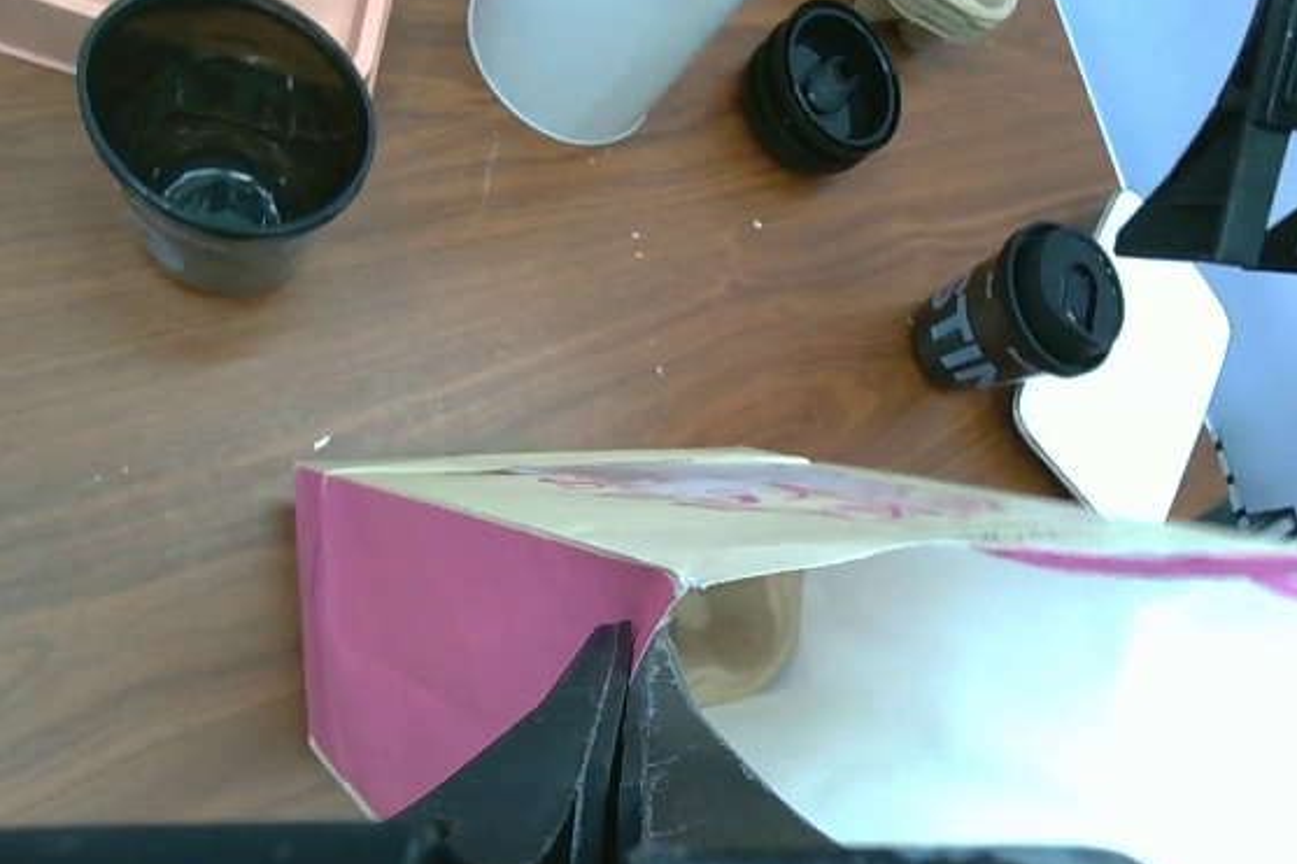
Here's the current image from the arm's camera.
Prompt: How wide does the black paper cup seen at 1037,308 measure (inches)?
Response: 3.0in

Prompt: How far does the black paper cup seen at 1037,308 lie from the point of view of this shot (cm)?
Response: 47.8cm

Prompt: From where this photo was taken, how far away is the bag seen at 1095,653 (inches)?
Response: 10.8in

